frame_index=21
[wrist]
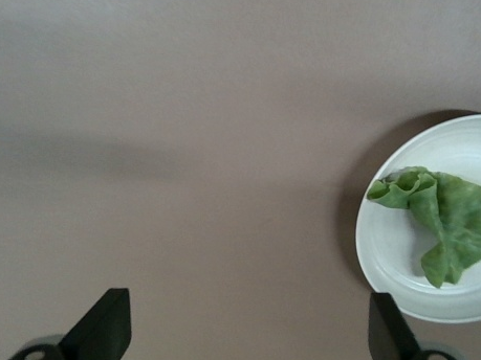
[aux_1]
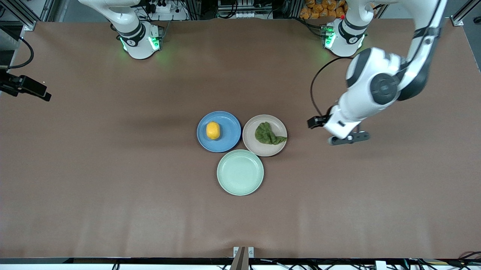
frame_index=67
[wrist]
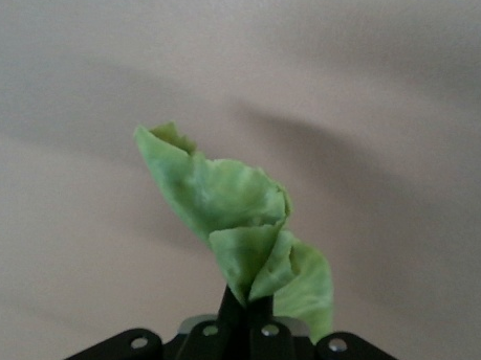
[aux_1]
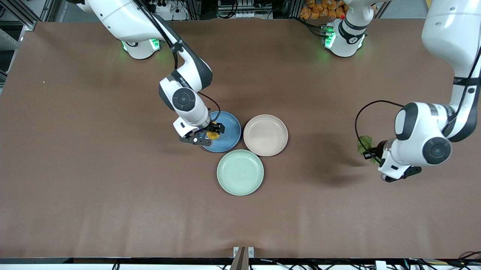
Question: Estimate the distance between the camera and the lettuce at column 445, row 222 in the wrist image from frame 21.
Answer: 34.1 centimeters.

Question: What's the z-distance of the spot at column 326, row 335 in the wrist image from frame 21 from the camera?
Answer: 41.1 centimeters.

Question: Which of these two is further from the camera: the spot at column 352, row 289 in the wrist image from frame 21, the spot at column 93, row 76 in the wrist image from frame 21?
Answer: The spot at column 352, row 289 in the wrist image from frame 21.

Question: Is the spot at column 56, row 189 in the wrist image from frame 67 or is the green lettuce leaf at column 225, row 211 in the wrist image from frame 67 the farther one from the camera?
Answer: The spot at column 56, row 189 in the wrist image from frame 67.

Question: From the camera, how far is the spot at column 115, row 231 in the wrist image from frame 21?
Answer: 38.0 centimeters.

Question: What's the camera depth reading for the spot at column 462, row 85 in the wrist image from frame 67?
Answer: 19.9 centimeters.

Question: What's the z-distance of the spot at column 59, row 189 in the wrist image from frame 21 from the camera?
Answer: 36.7 centimeters.

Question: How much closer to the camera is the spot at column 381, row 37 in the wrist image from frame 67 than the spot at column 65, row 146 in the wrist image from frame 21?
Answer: 15.5 centimeters.

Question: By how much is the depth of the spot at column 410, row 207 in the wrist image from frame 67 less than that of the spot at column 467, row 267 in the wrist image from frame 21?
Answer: 13.2 centimeters.

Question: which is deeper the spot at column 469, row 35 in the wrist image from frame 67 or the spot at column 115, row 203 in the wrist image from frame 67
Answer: The spot at column 115, row 203 in the wrist image from frame 67.

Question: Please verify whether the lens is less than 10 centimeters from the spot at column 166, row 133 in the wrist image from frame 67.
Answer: Nope.

